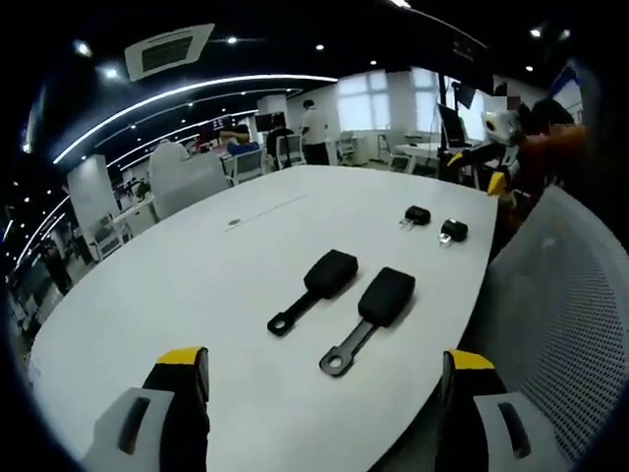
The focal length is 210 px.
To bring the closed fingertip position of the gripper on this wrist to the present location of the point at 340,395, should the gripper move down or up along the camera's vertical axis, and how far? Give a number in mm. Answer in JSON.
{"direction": "down", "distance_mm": 80}

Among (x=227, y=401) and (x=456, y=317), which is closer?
(x=227, y=401)

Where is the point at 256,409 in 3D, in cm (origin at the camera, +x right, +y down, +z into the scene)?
(-6.9, 15.9, 15.7)

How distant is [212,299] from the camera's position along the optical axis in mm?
305

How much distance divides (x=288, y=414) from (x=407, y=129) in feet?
14.88

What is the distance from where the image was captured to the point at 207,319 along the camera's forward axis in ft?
0.88

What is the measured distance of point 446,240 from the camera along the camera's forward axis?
34.2 cm

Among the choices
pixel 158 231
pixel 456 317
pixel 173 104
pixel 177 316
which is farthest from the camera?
pixel 173 104

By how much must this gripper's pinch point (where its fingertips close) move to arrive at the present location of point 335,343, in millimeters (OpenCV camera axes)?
(9, 45, 103)

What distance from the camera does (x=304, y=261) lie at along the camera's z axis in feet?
1.18

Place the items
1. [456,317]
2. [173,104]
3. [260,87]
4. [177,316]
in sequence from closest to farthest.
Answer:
[456,317]
[177,316]
[173,104]
[260,87]

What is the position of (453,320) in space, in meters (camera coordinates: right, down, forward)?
(0.157, 0.084, 0.210)

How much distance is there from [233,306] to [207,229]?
387 millimetres

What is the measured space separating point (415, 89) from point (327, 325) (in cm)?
462.6

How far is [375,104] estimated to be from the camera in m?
3.67

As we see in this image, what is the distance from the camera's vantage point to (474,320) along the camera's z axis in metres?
0.22

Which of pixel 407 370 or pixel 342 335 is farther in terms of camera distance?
pixel 342 335

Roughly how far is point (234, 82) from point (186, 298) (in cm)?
537.6

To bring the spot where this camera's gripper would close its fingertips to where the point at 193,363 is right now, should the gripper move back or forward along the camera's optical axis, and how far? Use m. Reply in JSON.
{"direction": "back", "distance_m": 0.042}

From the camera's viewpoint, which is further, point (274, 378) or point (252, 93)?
point (252, 93)

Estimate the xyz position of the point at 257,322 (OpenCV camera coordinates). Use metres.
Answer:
(-0.089, 0.095, 0.258)

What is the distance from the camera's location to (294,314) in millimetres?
257

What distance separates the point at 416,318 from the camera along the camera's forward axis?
0.23 meters

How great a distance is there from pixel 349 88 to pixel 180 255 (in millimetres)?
5281

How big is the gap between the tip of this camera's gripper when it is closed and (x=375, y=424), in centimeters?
10.6

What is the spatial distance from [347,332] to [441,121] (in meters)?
0.98

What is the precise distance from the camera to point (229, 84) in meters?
3.34
